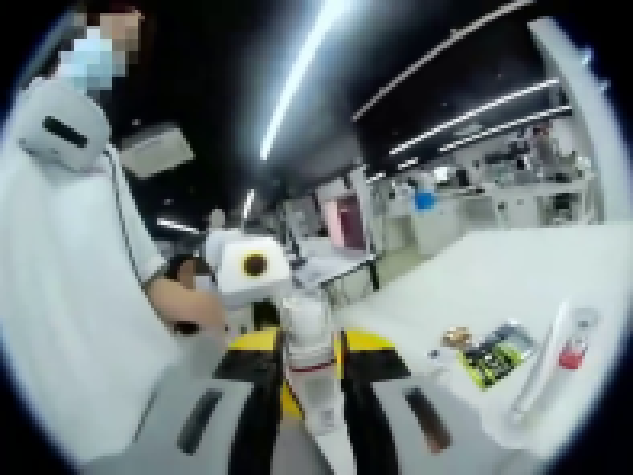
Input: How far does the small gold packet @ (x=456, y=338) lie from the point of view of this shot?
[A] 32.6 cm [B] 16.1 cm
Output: [A]
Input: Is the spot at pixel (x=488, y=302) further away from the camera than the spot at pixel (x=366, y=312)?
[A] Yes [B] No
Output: [B]
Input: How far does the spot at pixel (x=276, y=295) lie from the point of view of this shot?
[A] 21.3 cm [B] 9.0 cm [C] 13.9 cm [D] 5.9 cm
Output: [A]
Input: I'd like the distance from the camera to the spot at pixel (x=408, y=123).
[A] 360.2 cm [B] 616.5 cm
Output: [A]
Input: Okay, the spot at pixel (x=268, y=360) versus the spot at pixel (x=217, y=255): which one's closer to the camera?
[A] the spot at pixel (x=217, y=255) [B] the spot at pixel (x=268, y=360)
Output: [B]
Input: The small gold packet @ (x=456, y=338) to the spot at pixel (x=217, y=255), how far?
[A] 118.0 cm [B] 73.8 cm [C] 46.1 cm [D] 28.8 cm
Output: [C]
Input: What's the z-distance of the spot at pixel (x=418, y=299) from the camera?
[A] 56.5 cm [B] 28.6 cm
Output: [A]
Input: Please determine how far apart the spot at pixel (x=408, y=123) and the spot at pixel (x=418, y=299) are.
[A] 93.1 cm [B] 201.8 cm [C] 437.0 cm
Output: [C]
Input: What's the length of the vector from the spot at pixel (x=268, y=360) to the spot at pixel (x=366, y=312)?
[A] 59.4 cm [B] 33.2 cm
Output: [A]
